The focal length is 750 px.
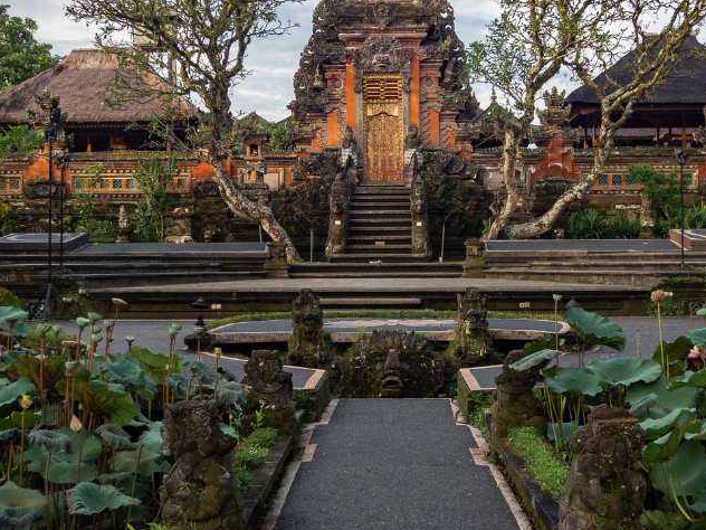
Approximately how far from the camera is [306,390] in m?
5.63

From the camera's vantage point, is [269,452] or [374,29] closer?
[269,452]

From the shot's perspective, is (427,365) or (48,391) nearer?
(48,391)

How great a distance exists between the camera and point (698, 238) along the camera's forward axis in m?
12.8

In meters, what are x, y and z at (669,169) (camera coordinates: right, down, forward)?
(7.49, -2.27, 17.37)

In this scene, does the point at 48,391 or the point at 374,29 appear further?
the point at 374,29

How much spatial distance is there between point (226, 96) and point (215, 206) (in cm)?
337

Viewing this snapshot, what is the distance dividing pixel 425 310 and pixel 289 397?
512 cm

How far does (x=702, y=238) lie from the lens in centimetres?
1279

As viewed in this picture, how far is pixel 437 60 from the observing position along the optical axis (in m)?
19.3

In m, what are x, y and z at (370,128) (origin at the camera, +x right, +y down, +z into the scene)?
(0.48, -3.62, 19.61)

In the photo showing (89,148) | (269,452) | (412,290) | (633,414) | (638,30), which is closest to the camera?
(633,414)

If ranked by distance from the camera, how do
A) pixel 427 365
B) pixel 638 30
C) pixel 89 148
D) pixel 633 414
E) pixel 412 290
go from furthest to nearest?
pixel 89 148 → pixel 638 30 → pixel 412 290 → pixel 427 365 → pixel 633 414

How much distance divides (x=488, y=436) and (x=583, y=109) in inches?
790

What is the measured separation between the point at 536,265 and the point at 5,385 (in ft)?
33.6

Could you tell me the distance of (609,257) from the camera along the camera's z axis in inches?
491

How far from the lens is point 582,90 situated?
22.9 meters

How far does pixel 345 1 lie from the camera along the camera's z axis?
64.6ft

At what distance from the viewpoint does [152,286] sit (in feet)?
37.0

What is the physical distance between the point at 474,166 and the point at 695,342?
1490 centimetres

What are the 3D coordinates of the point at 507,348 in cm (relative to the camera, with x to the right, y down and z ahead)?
(164, 86, 792)

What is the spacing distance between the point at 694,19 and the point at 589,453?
1355 cm

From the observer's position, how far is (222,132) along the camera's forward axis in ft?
50.9
